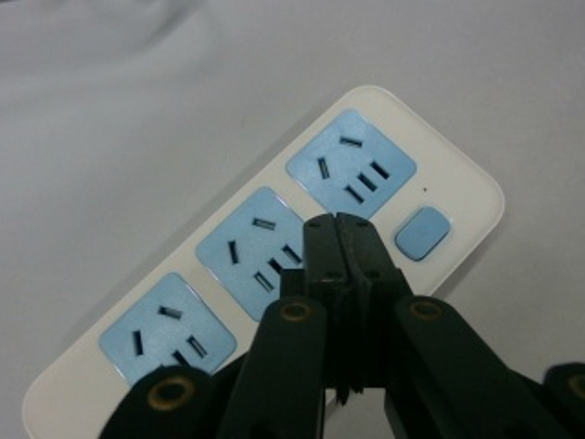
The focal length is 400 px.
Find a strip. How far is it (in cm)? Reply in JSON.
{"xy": [282, 255], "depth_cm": 13.3}
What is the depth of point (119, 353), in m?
0.128
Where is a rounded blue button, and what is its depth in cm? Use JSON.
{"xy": [421, 231], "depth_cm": 13.1}
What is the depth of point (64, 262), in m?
0.167
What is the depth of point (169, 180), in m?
0.174
